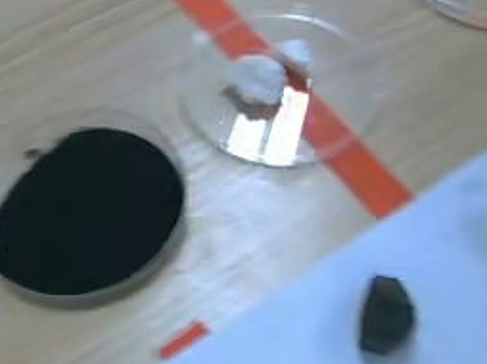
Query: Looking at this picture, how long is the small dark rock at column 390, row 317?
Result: Around 27 mm.
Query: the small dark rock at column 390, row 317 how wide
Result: Around 18 mm.
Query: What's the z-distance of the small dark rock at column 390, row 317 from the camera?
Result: Around 264 mm.
